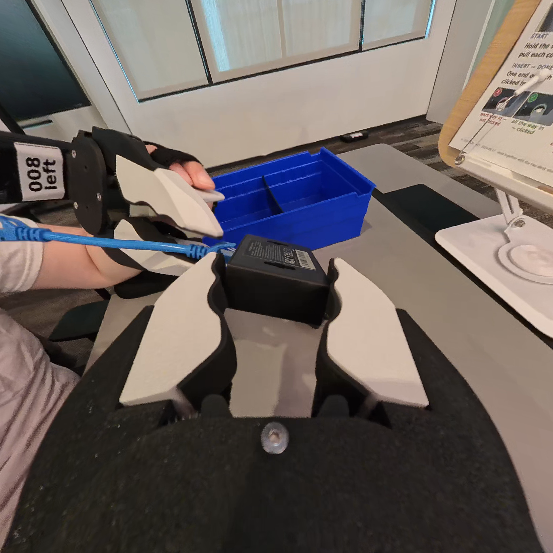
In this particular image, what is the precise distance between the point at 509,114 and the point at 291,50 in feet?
9.176

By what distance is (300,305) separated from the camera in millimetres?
120

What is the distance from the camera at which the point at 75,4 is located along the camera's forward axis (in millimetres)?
1731

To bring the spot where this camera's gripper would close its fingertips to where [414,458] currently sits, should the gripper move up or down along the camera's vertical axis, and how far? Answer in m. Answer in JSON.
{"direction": "down", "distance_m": 0.046}

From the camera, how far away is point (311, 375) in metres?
0.283

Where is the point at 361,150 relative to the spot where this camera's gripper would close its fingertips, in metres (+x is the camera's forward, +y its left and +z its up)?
(0.565, -0.261, 0.374)

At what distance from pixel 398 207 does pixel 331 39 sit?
279.8 cm

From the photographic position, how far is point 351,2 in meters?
2.115

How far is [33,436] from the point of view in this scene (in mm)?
326

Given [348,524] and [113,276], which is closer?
[348,524]

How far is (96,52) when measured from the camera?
6.264ft

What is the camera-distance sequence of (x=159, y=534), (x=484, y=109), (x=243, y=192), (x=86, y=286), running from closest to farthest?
(x=159, y=534)
(x=484, y=109)
(x=86, y=286)
(x=243, y=192)

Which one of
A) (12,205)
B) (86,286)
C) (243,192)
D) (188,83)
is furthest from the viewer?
(188,83)

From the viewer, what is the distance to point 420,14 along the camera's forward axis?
228.1cm

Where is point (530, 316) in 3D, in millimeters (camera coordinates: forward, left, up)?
(284, -312, -49)

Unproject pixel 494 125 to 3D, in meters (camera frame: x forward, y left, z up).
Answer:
(0.275, -0.259, 0.179)

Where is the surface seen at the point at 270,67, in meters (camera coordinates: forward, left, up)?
(2.275, 0.055, 2.046)

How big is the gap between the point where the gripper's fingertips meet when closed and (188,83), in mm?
2871

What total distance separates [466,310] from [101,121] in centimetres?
291.4

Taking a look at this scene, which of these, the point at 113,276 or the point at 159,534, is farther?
the point at 113,276

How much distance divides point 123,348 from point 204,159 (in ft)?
9.747

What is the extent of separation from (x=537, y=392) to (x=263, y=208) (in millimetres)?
516

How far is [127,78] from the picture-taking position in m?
2.067

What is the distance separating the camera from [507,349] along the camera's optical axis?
0.879 ft

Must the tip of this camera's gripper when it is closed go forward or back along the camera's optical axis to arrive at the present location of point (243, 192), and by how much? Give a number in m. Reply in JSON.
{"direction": "forward", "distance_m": 0.380}

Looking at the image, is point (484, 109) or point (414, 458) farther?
point (484, 109)

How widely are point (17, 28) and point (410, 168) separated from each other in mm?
1643
